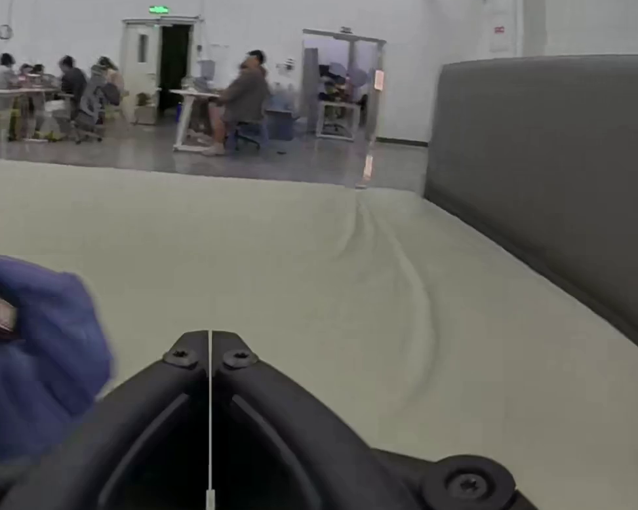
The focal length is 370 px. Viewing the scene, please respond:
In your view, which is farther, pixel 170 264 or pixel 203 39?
pixel 203 39

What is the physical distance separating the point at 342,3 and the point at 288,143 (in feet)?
10.411

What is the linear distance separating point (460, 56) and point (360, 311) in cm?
836.1

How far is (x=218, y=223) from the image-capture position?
87.2cm

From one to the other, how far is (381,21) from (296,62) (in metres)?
2.004

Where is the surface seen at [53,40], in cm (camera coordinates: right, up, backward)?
(-492.8, 401.1, -493.4)

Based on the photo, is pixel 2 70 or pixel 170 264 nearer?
pixel 170 264

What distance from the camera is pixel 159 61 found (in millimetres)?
5765

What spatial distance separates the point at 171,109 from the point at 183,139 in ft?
9.695

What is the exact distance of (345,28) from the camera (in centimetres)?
637.1

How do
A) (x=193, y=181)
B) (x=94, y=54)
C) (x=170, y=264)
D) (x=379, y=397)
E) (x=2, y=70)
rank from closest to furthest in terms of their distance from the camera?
(x=379, y=397) < (x=170, y=264) < (x=193, y=181) < (x=2, y=70) < (x=94, y=54)

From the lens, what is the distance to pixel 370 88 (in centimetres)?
704.3

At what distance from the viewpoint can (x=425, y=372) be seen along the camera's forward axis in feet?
1.648

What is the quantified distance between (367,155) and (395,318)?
18.275ft

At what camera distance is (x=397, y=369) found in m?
0.501

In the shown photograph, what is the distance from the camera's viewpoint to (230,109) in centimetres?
390.5

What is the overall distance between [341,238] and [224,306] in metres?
0.412

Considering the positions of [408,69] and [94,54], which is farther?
[408,69]

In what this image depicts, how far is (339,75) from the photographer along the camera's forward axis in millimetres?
6829

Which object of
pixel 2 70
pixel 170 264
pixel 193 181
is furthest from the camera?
pixel 2 70

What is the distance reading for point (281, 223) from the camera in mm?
945

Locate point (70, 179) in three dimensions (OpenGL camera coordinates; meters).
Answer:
(-0.796, 0.222, -0.997)

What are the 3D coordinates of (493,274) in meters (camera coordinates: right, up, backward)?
(0.401, -0.059, -0.820)
